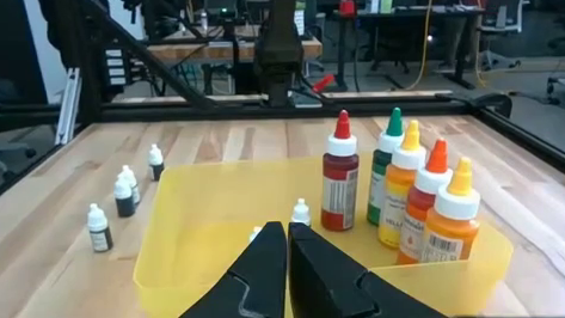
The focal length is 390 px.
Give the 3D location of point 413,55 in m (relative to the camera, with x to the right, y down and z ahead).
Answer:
(1.564, -1.237, 4.851)

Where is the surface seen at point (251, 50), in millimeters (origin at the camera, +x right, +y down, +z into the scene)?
(-138, -463, 1686)

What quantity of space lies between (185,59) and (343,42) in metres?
3.19

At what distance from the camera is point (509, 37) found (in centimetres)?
517.2

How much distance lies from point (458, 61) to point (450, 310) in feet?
16.95

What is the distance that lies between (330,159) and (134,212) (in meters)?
0.23

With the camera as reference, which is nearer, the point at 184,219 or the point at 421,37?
the point at 184,219

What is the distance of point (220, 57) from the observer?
5.464 ft

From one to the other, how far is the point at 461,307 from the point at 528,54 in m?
5.87

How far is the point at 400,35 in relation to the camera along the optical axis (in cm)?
475.1

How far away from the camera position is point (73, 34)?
2.201 ft

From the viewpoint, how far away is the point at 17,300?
0.30 meters

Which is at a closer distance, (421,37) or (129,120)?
(129,120)

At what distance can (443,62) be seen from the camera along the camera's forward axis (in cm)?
506.3

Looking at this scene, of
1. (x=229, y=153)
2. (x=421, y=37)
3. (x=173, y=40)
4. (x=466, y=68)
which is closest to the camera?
(x=229, y=153)

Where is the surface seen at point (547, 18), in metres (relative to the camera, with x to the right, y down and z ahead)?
(3.177, -1.682, 4.975)

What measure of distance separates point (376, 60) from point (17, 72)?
383.9 centimetres

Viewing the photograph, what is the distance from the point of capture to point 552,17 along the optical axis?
495.6 centimetres

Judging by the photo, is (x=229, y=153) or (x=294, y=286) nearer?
(x=294, y=286)

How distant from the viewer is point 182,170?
1.262 feet

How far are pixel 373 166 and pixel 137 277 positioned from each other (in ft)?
0.81

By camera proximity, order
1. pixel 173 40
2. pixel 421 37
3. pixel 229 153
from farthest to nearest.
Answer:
1. pixel 421 37
2. pixel 173 40
3. pixel 229 153

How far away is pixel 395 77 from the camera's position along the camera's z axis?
16.282ft
